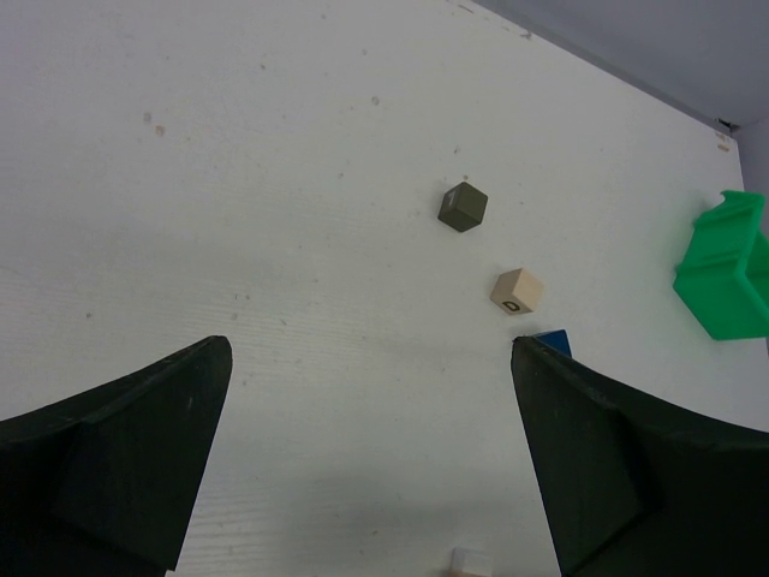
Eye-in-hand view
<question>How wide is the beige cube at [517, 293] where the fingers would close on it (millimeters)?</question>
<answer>41</answer>
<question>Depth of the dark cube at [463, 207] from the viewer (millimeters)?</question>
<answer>403</answer>
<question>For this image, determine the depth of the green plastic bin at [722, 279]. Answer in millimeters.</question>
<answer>531</answer>
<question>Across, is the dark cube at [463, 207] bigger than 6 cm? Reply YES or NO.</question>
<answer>NO</answer>
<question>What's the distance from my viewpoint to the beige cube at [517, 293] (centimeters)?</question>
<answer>41</answer>
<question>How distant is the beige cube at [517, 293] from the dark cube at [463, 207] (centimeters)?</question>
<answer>9</answer>
